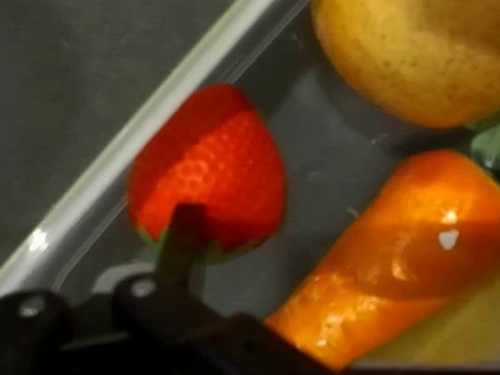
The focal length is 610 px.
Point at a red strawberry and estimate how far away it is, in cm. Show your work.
Location: (218, 158)
Edges: (158, 133), (271, 235)
Size in pixels = √((271 - 158)² + (235 - 133)²) = 152 px
Physical size ≈ 4.2 cm
Depth = focal length · physical size / size in pixels = 610 · 4.2 / 152 = 16.9 cm
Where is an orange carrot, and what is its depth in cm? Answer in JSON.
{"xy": [427, 233], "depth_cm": 17.1}
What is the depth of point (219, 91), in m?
0.171
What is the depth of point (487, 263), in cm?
17.4
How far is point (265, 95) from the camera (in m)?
0.196
